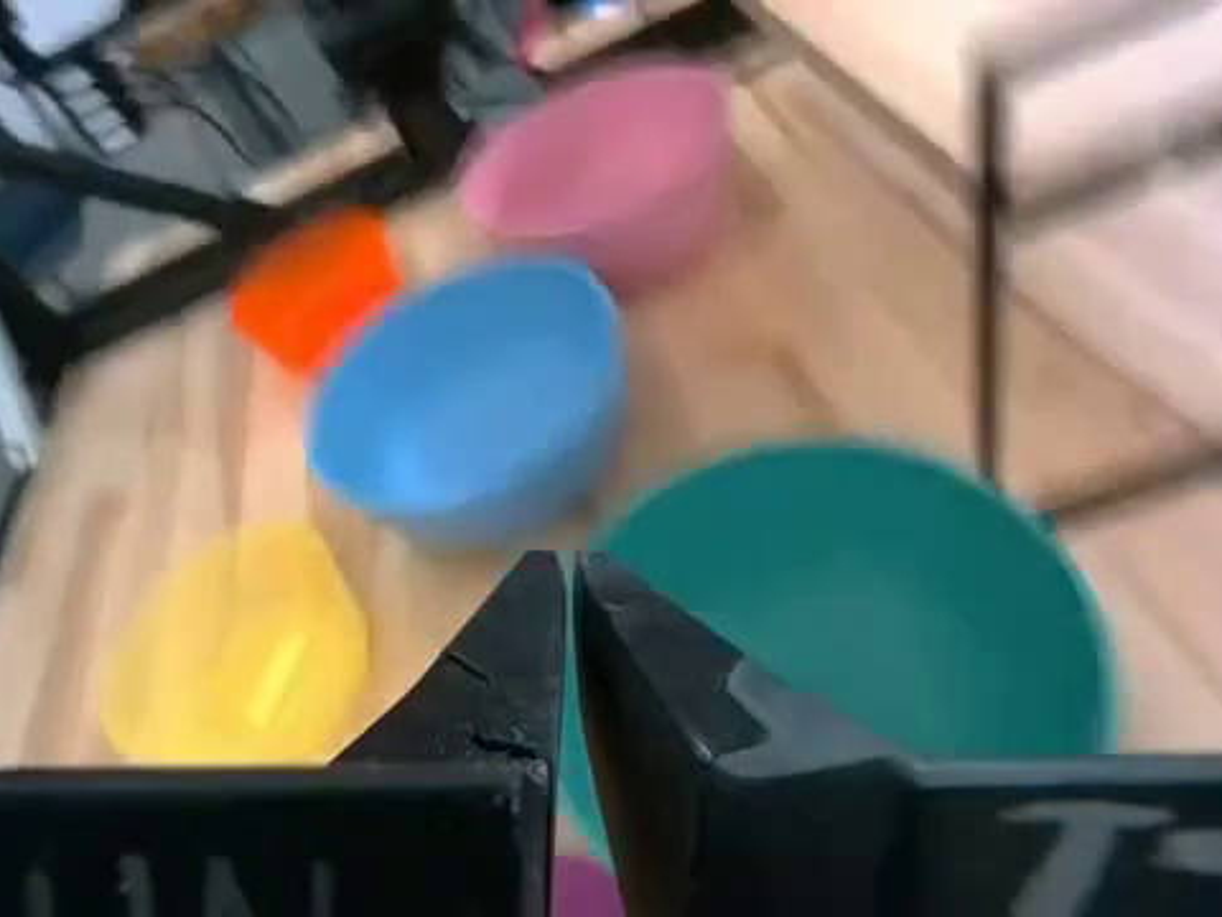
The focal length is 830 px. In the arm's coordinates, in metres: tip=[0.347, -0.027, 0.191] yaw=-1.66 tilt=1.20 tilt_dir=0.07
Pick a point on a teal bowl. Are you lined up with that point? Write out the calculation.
Teal bowl: pixel (864, 599)
Going straight down, the gripper lands: below the image
Error right in the image ~ 0.049 m
Error up in the image ~ 0.101 m
Image right, in the arm's axes = (cos(yaw), sin(yaw)) = (cos(-1.66), sin(-1.66)) = (-0.089, -0.996)
Image up, in the arm's axes = (-sin(yaw), cos(yaw)) = (0.996, -0.089)
Move = error right * image right + error up * image up = 0.049 * (-0.089, -0.996) + 0.101 * (0.996, -0.089) = (0.096, -0.058) m
Target = tip + move = (0.347, -0.027) + (0.096, -0.058) = (0.443, -0.085) m
Distance to move = sqrt(0.096**2 + (-0.058)**2) = 0.112 m
Lined up (within 0.02 m)? 0.112 >= 0.02, so no
